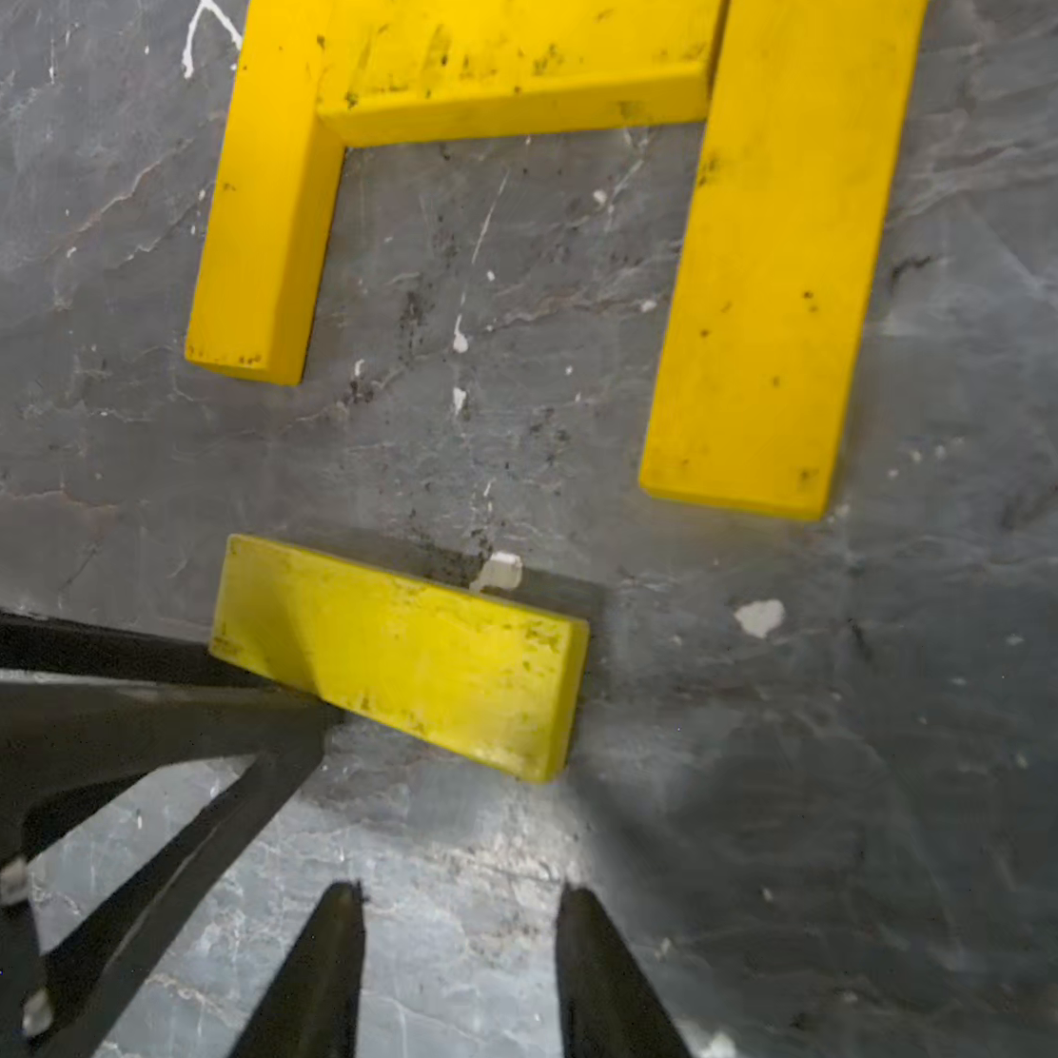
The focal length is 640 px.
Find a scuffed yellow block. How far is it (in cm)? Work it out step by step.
Location: (281, 154)
Opposite edges: (219, 167), (337, 189)
Span in the image = sqrt((337 - 219)^2 + (189 - 167)^2) = 120 px
Physical span ≈ 3.1 cm
Distance from the camera = focal length * physical span / span in the image = 640 * 3.1 / 120 = 16.5 cm
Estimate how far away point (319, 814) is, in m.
0.154
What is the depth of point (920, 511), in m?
0.104
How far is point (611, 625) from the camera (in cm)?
12.5
